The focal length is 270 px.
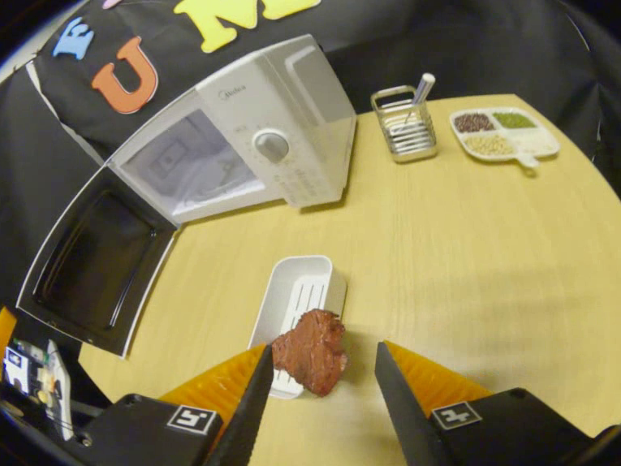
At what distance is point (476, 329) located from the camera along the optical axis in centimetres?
17.8

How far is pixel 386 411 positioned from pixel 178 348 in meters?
0.303

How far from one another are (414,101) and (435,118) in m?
0.172

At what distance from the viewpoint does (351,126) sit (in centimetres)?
43.2

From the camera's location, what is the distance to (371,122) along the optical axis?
48.4 centimetres

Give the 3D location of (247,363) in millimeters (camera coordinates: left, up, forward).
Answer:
(33, -75, 115)

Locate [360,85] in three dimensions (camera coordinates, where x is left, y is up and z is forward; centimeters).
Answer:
(-12.7, 44.2, 57.6)

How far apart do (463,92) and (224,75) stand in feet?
2.014

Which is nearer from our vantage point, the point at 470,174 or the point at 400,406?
the point at 400,406

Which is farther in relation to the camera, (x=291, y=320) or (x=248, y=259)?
(x=248, y=259)

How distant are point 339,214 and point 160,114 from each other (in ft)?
1.003

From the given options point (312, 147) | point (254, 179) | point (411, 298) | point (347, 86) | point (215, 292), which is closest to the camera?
point (411, 298)

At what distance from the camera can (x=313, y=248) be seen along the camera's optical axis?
1.082 ft

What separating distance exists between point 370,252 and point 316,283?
0.236 feet

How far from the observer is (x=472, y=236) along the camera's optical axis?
0.238 metres

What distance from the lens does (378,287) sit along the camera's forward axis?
0.252m

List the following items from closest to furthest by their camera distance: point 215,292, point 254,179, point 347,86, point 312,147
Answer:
1. point 312,147
2. point 215,292
3. point 254,179
4. point 347,86

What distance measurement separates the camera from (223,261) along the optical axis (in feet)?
1.314

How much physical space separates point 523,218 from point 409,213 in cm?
14.0

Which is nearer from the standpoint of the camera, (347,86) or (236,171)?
(236,171)

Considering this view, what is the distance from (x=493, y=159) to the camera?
27.9 centimetres

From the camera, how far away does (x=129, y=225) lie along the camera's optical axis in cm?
43.2

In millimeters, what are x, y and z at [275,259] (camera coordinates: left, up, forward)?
(47, -40, 349)
